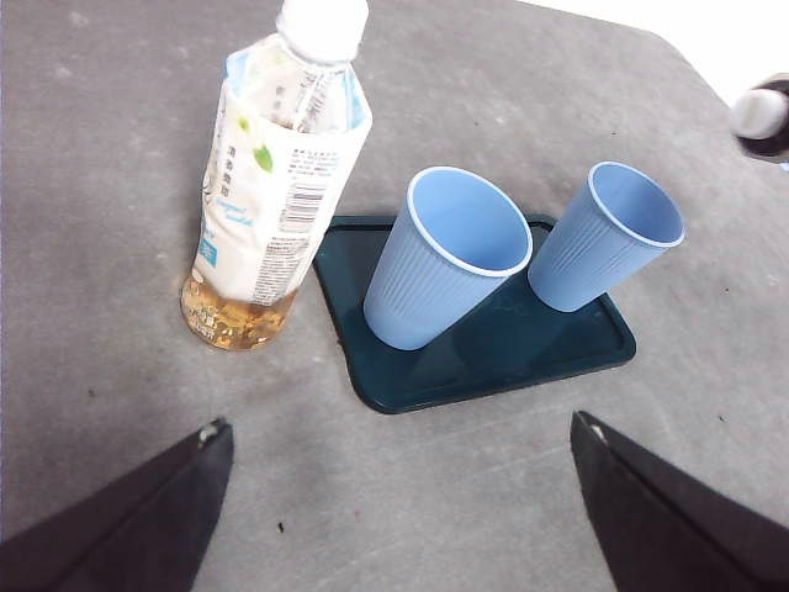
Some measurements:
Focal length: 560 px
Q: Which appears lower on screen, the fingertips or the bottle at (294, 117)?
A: The fingertips are lower in the image.
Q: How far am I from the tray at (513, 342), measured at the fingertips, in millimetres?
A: About 342 mm.
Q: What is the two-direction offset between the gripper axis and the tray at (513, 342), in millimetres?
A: In the gripper frame, pointing the fingers straight at the tray at (513, 342) calls for a shift of 88 mm to the right and 122 mm down.
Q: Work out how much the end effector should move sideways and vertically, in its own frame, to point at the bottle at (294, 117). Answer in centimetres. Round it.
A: You'd move 5 cm to the left and 6 cm up.
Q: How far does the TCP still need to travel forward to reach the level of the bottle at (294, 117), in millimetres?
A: Something like 135 mm.
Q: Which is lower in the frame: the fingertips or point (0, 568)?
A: In the frame, point (0, 568) appears lower than the fingertips.
